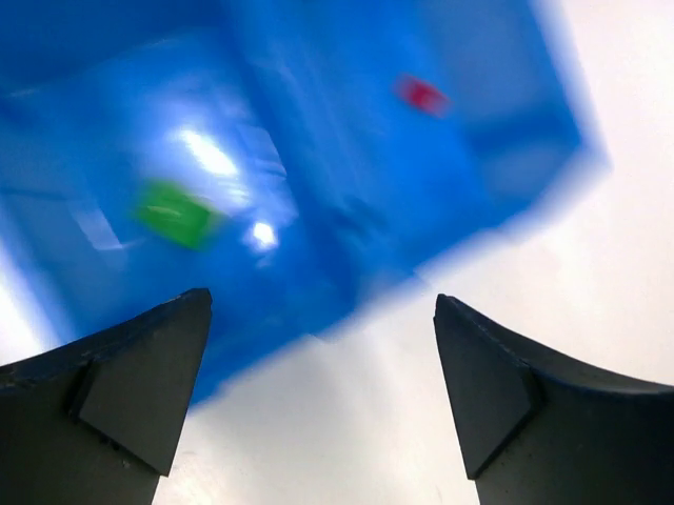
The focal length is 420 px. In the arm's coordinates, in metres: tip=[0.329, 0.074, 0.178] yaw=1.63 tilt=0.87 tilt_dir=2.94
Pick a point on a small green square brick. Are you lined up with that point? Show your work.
Small green square brick: at (183, 220)
Going straight down, the gripper lands at: (265, 267)
Gap right in the image ≈ -0.056 m
Gap up in the image ≈ 0.033 m
Image right, in the arm's axes = (cos(yaw), sin(yaw)) = (cos(1.63), sin(1.63)) = (-0.059, 0.998)
Image up, in the arm's axes = (-sin(yaw), cos(yaw)) = (-0.998, -0.059)
Move = gap right × image right + gap up × image up = -0.056 × (-0.059, 0.998) + 0.033 × (-0.998, -0.059) = (-0.030, -0.058) m
New position = tip + move = (0.329, 0.074) + (-0.030, -0.058) = (0.299, 0.016) m
Distance to move = √((-0.030)² + (-0.058)²) = 0.065 m
Lined up (within 0.02 m)? 0.065 ≥ 0.02, so no
